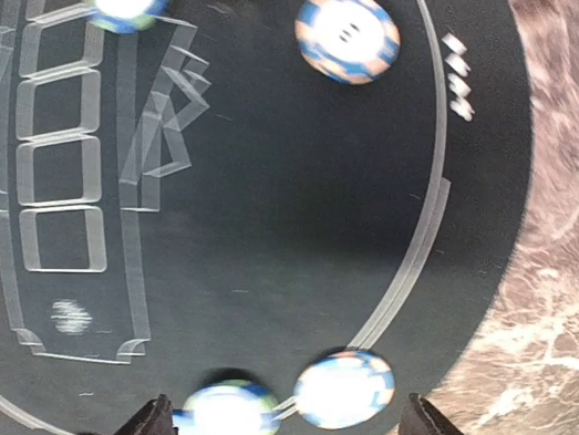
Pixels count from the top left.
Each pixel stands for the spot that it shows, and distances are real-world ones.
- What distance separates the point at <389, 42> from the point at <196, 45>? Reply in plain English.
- The segment joining the point at <389, 42> and the point at <196, 45> has a length of 8.9 cm.
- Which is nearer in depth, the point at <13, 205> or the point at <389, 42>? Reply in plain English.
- Of the point at <13, 205> and the point at <389, 42>, the one in front from the camera's view is the point at <389, 42>.
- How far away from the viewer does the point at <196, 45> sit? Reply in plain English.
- Along the camera's viewing axis, the point at <196, 45> is 16.5 cm out.
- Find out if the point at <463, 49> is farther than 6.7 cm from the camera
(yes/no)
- Yes.
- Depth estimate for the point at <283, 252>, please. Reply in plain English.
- In this image, the depth of the point at <283, 252> is roughly 17.0 cm.
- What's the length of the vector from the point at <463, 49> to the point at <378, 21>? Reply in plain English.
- A straight line from the point at <463, 49> to the point at <378, 21> would be 4.8 cm long.
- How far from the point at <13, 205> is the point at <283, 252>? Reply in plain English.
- distance from the point at <283, 252> to the point at <13, 205> is roughly 15.3 cm
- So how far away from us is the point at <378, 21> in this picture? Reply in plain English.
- The camera depth at the point at <378, 21> is 14.9 cm.
